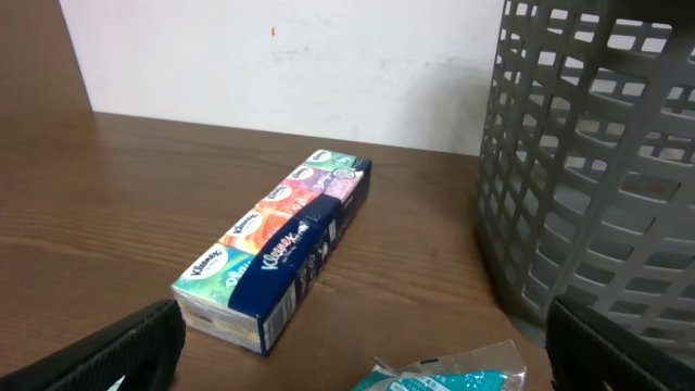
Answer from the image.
If the pale green packet at [483, 369] were reflected across the gripper in the camera view, which side of the gripper would it end up on, right or left?
left
Which side of centre would the tissue box at [242, 287] appear on in a copy of this photo wrongly mirrored left-to-right twice, right or left?
left
For a narrow frame that holds only half the photo, left or right, which half should go in so the pale green packet at [483, 369] is excluded?
left
To shove the tissue box at [242, 287] toward the middle of the image, which side of it do you press on, left or right?
left
